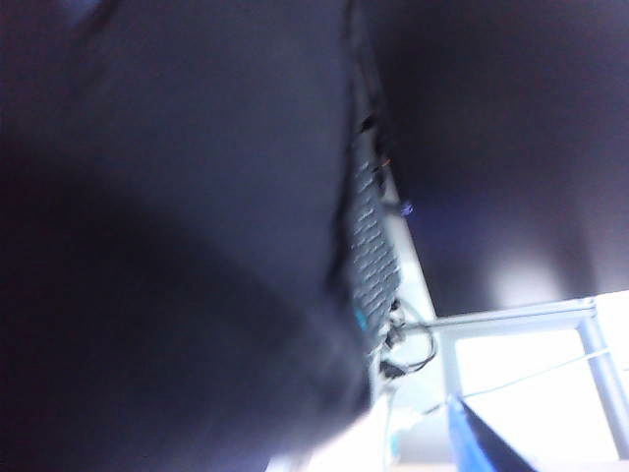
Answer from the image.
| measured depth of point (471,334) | 973 mm |
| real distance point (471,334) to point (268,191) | 918 mm |
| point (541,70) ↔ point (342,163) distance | 338 mm |
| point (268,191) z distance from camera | 151 mm |
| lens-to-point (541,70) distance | 441 mm |
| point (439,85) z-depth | 461 mm |
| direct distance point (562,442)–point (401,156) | 626 mm |
